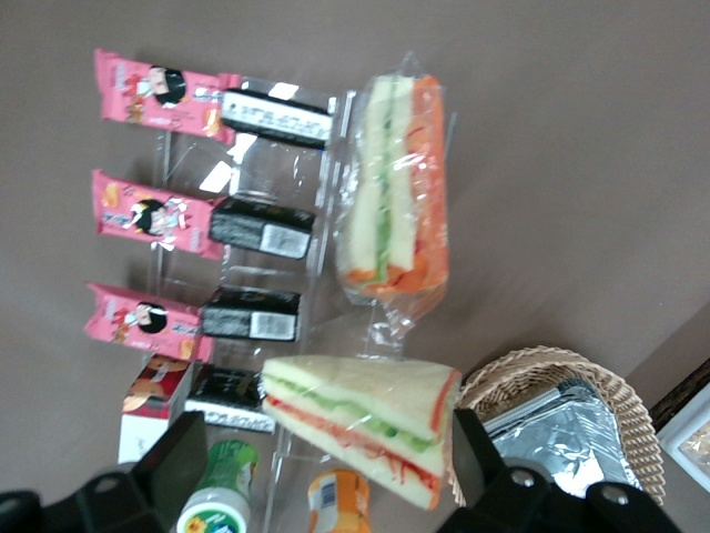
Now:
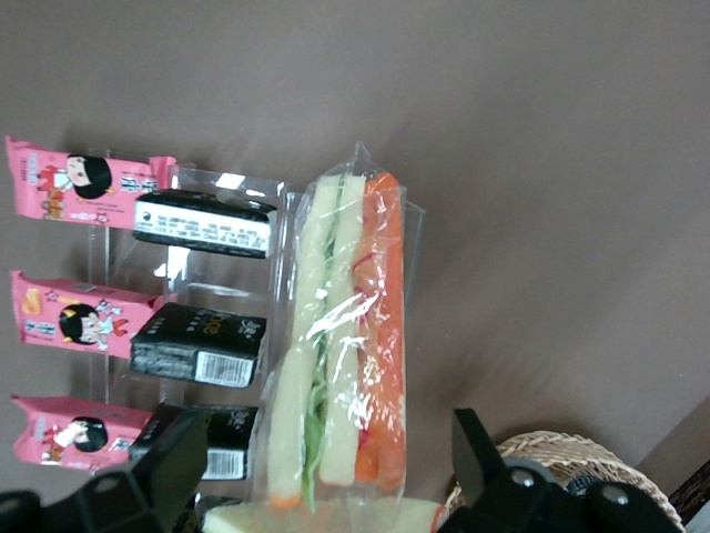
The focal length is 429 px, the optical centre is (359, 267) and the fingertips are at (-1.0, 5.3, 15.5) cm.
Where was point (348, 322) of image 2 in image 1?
[405, 167]
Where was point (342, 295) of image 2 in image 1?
[399, 154]
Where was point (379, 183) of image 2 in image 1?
[426, 82]
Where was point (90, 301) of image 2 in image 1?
[160, 197]
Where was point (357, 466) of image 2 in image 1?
[414, 263]
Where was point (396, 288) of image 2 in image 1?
[440, 153]
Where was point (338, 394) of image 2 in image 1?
[400, 211]
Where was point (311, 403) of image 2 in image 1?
[380, 219]
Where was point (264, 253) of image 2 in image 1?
[324, 143]
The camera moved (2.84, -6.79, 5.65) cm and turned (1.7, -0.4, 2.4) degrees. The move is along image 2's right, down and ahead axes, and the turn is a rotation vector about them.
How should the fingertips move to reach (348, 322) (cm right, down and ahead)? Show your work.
Same point in image 1: (405, 167)
Lens distortion: small
Corrected for the turn = (405, 167) rotated by (-1.7, 0.4, -2.4) degrees = (404, 178)
Shift in y = 178 - 322 = -144 px
Pixels from centre = 178 - 267 = -89 px
Depth = (focal length × move down - pixels from centre × move ahead) / shift = (429 × (-6.79) - (-89) × 5.65) / (-144) = (-2912.91 - (-502.85)) / (-144) = -2410.06 / (-144) = 16.7 cm
Right of the camera = (x - centre x) × depth / focal length = (348 - 359) × 16.7 / 429 = -0.4 cm
Down from the camera = (y - centre y) × depth / focal length = (322 - 267) × 16.7 / 429 = 2.1 cm
Offset = (right, down, depth) - fingertips = (-0.4, 2.1, 16.7) - (-1.0, 5.3, 15.5) = (0.6, -3.2, 1.2) cm
Would the fingertips close on that exact spot? no
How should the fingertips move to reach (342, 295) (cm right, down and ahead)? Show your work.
Same point in image 1: (399, 154)
Lens distortion: small
Corrected for the turn = (399, 154) rotated by (-1.7, 0.4, -2.4) degrees = (397, 166)
Shift in y = 166 - 295 = -129 px
Pixels from centre = 166 - 267 = -101 px
Depth = (focal length × move down - pixels from centre × move ahead) / shift = (429 × (-6.79) - (-101) × 5.65) / (-129) = (-2912.91 - (-570.65)) / (-129) = -2342.26 / (-129) = 18.2 cm
Right of the camera = (x - centre x) × depth / focal length = (342 - 359) × 18.2 / 429 = -0.7 cm
Down from the camera = (y - centre y) × depth / focal length = (295 - 267) × 18.2 / 429 = 1.2 cm
Offset = (right, down, depth) - fingertips = (-0.7, 1.2, 18.2) - (-1.0, 5.3, 15.5) = (0.3, -4.1, 2.7) cm
Would the fingertips close on that exact spot? no
